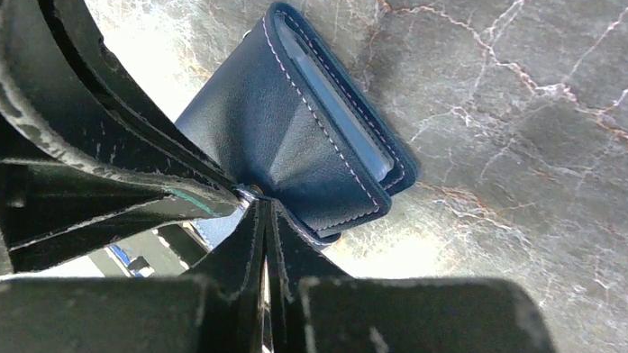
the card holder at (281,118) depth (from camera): 5 inches
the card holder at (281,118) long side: 3 inches
